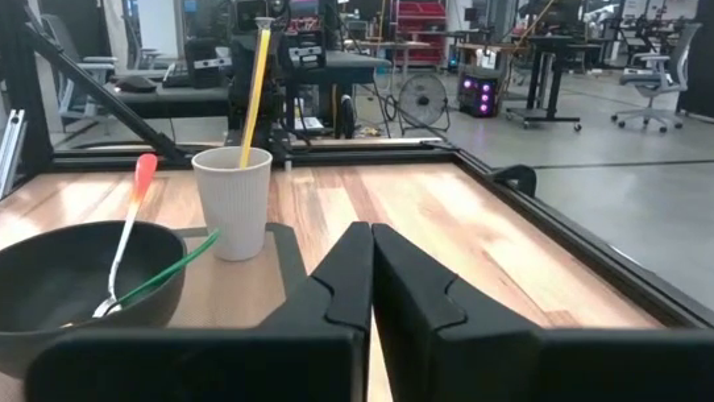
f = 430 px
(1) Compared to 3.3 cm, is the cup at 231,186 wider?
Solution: Yes
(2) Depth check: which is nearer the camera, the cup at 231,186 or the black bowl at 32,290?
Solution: The black bowl
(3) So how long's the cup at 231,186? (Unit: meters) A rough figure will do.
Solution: 0.12 m
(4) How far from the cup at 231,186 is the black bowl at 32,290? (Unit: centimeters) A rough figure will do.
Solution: 18 cm
